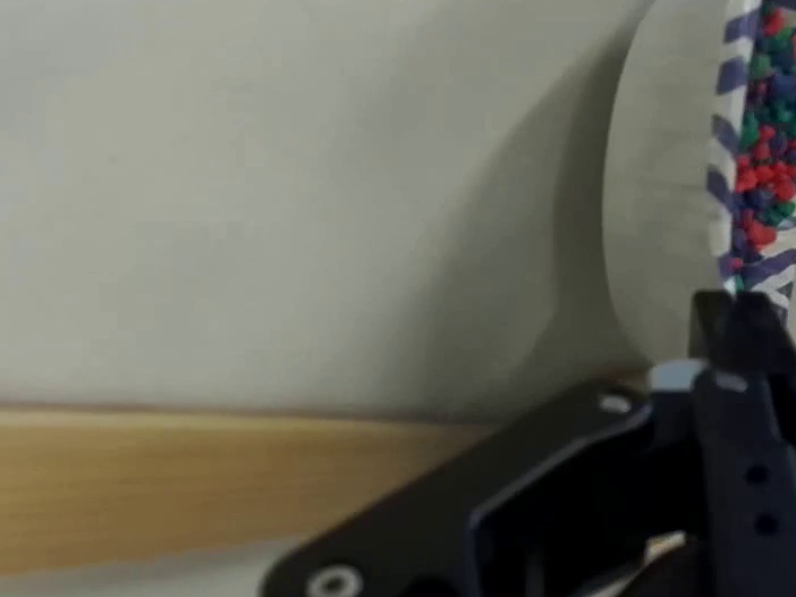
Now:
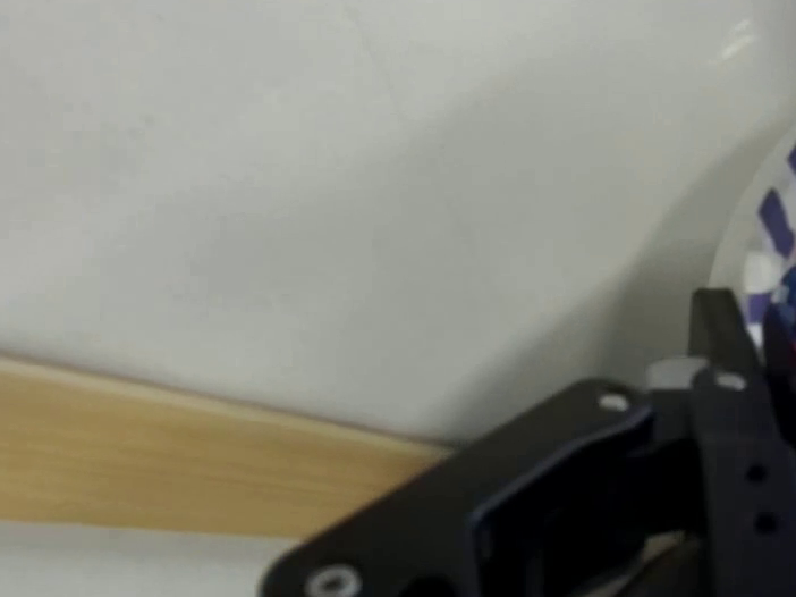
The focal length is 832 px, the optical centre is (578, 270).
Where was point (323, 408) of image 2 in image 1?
[315, 405]
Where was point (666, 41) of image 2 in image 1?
[584, 10]
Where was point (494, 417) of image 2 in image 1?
[461, 386]
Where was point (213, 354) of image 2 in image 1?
[213, 372]
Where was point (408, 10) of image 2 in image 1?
[362, 6]
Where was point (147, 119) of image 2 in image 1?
[130, 147]
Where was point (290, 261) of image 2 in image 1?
[275, 270]
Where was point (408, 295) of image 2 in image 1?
[381, 286]
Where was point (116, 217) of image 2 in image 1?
[109, 251]
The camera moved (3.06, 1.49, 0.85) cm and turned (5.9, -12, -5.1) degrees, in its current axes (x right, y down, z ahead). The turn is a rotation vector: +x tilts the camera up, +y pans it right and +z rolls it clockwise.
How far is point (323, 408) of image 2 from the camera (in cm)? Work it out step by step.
Same point in image 1: (315, 405)
Lens distortion: small
Corrected for the turn = (315, 405) rotated by (-5.9, 12, 5.1) degrees = (480, 471)
Disparity in x = 480 - 323 = 157 px
Pixels from centre = 480 - 578 = -98 px
Depth = (focal length * move right - pixels from centre * move ahead) / disparity = (832 * 3.06 - (-98) * 0.85) / 157 = (2545.92 - (-83.3)) / 157 = 2629.22 / 157 = 16.7 cm
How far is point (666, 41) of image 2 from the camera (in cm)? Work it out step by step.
Same point in image 1: (584, 10)
Lens distortion: small
Corrected for the turn = (584, 10) rotated by (-5.9, 12, 5.1) degrees = (778, 105)
Disparity in x = 778 - 666 = 112 px
Pixels from centre = 778 - 578 = 200 px
Depth = (focal length * move right - pixels from centre * move ahead) / disparity = (832 * 3.06 - 200 * 0.85) / 112 = (2545.92 - 170) / 112 = 2375.92 / 112 = 21.2 cm
